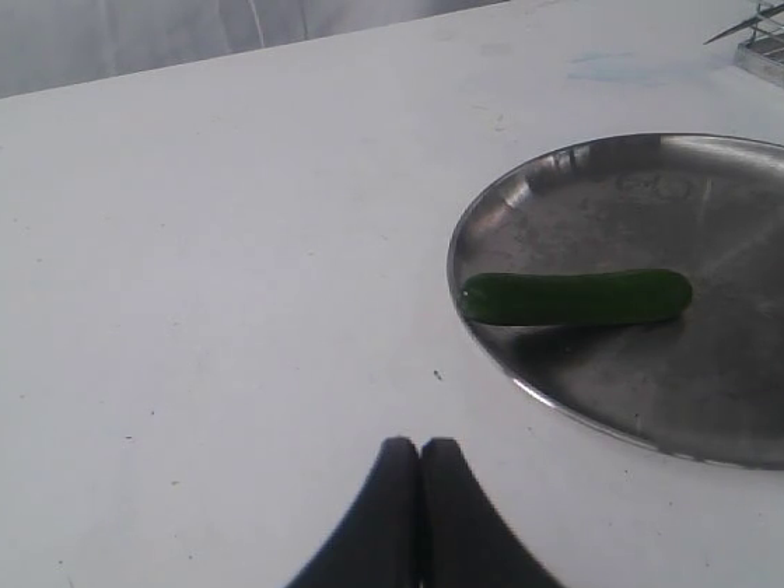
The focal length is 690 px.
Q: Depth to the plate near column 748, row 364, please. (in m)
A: About 0.302 m.
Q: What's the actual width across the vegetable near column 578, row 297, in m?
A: Approximately 0.025 m.
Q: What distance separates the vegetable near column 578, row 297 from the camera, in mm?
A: It's roughly 317 mm from the lens.
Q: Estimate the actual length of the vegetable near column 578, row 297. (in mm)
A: Maybe 111 mm.
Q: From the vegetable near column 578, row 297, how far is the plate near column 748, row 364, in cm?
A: Somewhere around 7.7 cm.
